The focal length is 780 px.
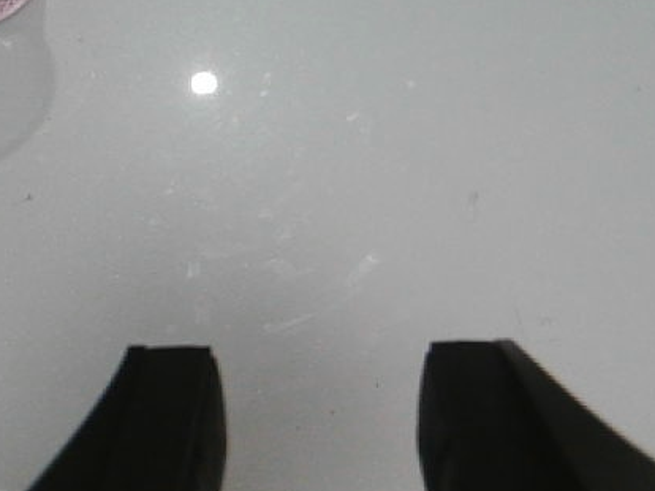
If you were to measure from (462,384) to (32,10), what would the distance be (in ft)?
1.137

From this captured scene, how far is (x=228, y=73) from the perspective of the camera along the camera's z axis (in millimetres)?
371

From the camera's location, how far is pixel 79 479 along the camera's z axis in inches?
3.19

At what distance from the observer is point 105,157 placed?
13.80 inches

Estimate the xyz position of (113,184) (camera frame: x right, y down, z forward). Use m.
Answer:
(-0.096, -0.027, 0.346)

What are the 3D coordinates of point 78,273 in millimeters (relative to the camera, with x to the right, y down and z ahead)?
(-106, 12, 330)

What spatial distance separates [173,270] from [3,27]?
15.3 centimetres

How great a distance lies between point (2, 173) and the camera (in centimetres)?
34.4

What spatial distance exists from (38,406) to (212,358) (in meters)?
0.232

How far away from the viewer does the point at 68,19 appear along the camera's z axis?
376 mm

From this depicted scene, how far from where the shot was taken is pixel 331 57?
1.240 ft

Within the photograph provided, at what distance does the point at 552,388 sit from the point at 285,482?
0.226 meters

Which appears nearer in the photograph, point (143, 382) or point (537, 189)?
point (143, 382)

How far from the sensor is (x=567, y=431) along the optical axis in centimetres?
8.5

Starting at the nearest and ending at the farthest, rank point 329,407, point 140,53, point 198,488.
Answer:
point 198,488 → point 329,407 → point 140,53

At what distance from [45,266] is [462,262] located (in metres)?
0.179

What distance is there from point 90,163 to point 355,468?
17.4 cm

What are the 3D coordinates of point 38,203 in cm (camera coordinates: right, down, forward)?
(-12.7, -1.8, 34.0)

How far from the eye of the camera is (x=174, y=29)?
1.242 ft

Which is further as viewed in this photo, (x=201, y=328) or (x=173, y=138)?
(x=173, y=138)

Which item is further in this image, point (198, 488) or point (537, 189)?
point (537, 189)

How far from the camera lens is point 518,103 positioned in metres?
0.375

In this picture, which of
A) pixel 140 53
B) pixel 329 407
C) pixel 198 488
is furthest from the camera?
pixel 140 53
